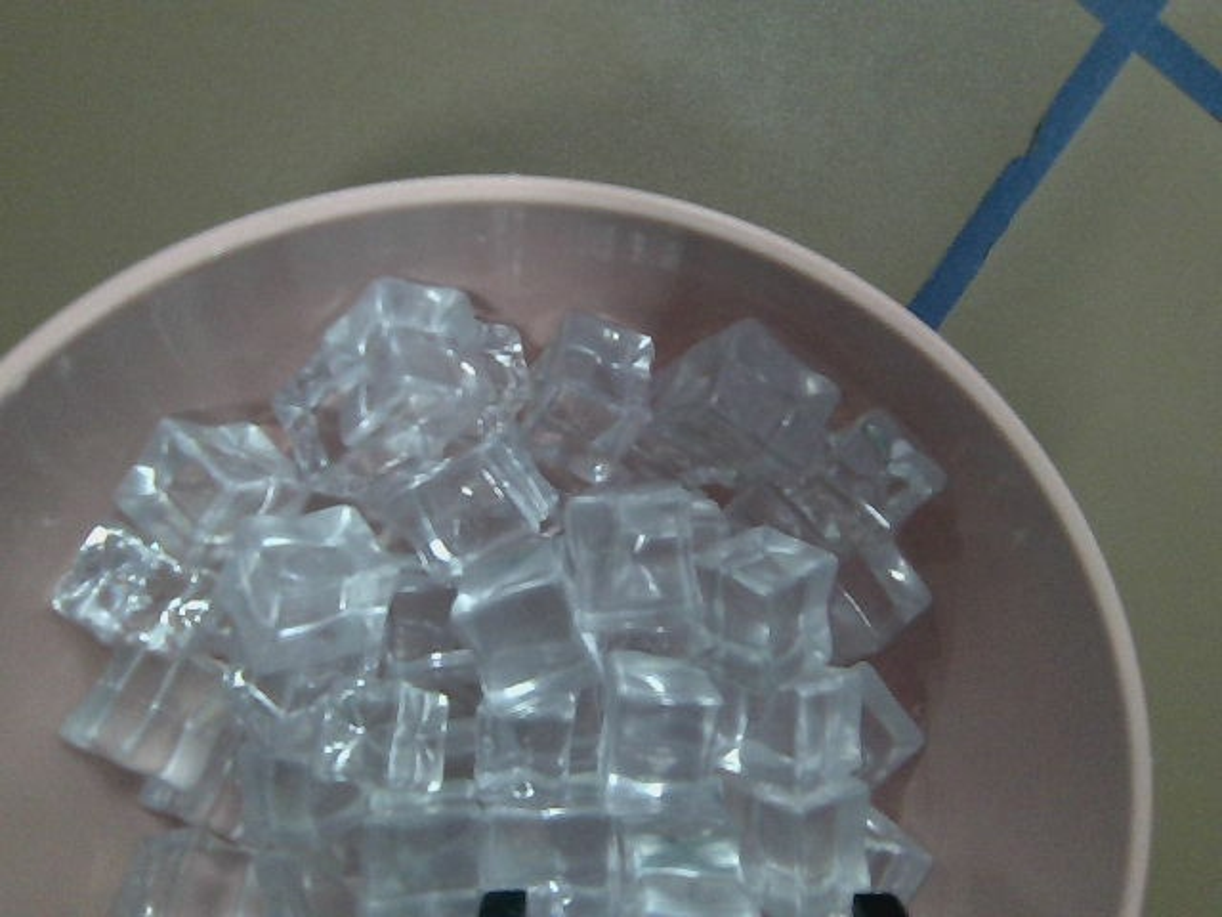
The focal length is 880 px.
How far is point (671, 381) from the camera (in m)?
0.16
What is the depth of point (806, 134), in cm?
21.8
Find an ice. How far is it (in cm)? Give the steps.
Pixel: (587, 409)
Endpoints: (532, 385), (647, 413)
Apparent span = √((647 - 532)² + (413 - 385)²) = 118 px
Real span ≈ 2.2 cm
Depth = focal length · real span / apparent span = 880 · 2.2 / 118 = 16.4 cm
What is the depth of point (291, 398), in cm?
15.3
